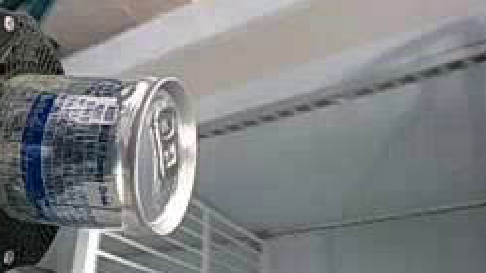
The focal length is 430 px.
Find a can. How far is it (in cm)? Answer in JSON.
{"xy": [64, 147], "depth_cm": 12.4}
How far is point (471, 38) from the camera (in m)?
0.248
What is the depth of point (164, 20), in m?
0.299
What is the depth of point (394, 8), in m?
0.234
